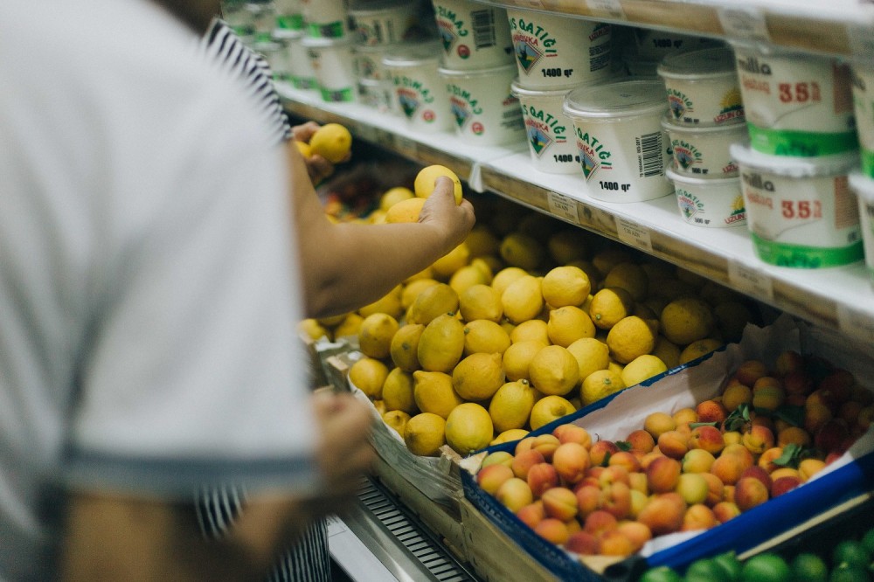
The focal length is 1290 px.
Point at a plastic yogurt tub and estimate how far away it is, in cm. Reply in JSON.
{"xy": [801, 208], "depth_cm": 131.0}
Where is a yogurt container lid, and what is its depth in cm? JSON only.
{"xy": [794, 162], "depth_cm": 129.3}
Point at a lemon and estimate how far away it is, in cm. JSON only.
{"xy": [441, 343], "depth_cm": 178.3}
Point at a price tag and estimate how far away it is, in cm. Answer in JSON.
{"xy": [744, 24], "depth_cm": 125.8}
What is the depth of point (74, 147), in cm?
85.7
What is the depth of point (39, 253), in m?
0.86
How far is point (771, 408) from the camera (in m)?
1.54
